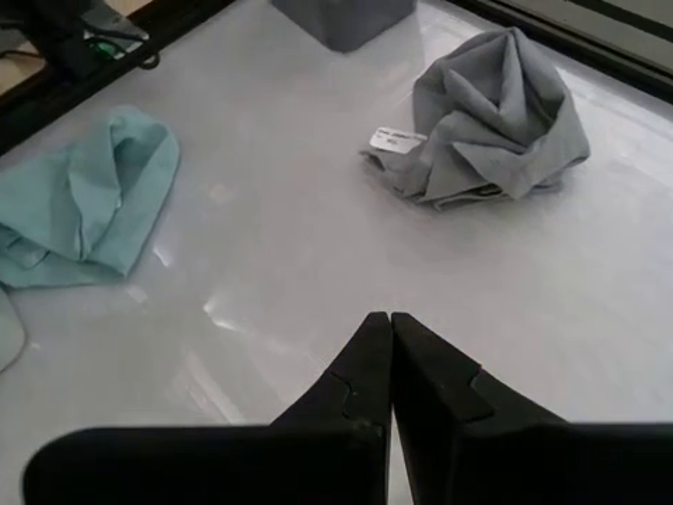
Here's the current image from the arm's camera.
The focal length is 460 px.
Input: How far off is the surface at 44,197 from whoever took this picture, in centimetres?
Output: 45.7
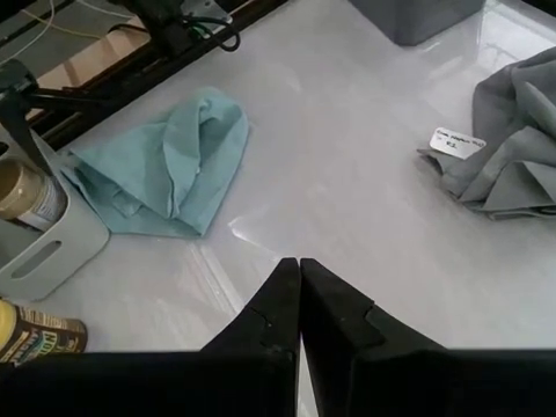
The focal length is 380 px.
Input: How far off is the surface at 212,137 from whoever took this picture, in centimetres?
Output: 44.3
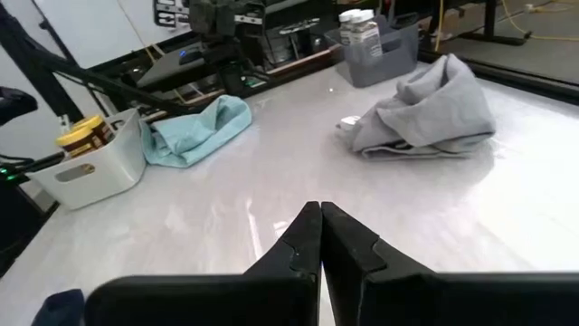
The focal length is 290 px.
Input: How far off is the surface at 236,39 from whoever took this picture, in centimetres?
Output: 65.5
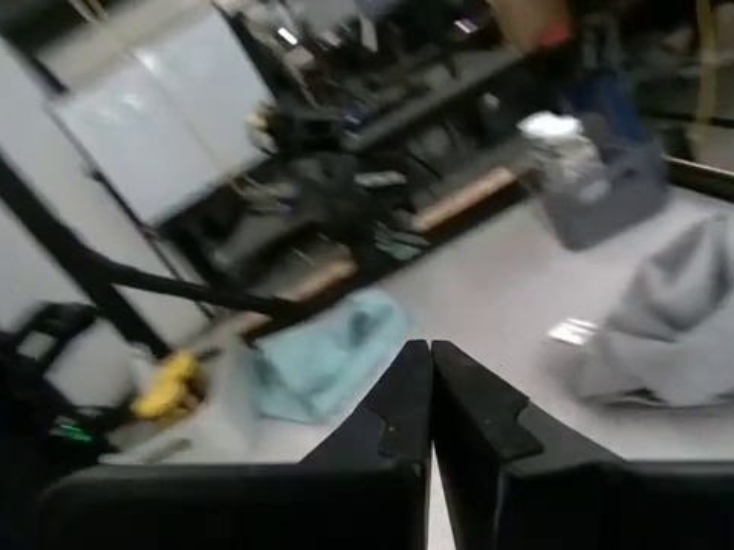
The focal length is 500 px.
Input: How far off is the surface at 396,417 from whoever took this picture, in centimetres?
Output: 6.9
